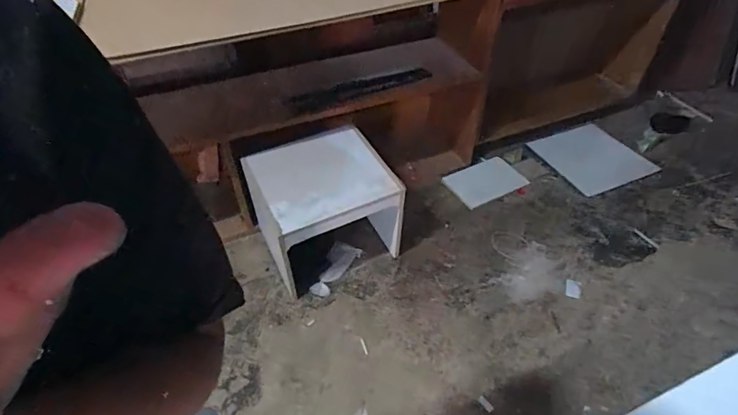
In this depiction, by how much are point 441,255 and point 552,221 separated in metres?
0.515

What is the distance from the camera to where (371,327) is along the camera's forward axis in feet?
4.826

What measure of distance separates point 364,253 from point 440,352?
0.438m

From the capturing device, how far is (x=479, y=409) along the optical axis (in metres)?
1.301

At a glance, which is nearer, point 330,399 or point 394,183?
point 330,399

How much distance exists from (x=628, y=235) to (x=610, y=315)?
426mm

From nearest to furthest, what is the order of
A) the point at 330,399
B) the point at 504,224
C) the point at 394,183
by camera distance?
the point at 330,399, the point at 394,183, the point at 504,224

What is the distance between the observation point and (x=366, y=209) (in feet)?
4.452

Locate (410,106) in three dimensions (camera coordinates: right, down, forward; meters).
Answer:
(0.180, -0.440, 1.913)

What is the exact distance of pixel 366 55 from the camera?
1.781 m

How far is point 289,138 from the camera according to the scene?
5.097ft

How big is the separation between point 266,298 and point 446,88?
1.082 m

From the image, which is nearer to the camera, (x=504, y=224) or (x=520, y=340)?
(x=520, y=340)

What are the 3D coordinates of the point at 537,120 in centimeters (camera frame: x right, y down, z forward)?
(82.7, -42.8, 215.6)

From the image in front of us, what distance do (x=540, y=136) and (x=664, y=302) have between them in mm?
932

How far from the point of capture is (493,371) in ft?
4.501

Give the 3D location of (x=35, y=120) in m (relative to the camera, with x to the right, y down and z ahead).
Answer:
(-0.167, -0.044, 0.219)

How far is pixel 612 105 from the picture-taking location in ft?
7.744

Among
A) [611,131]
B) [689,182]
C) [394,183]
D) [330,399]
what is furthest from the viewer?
[611,131]

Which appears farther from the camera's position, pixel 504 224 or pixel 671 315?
pixel 504 224

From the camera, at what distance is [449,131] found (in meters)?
1.904

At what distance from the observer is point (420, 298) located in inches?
60.00

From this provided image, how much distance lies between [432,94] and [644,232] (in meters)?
1.022
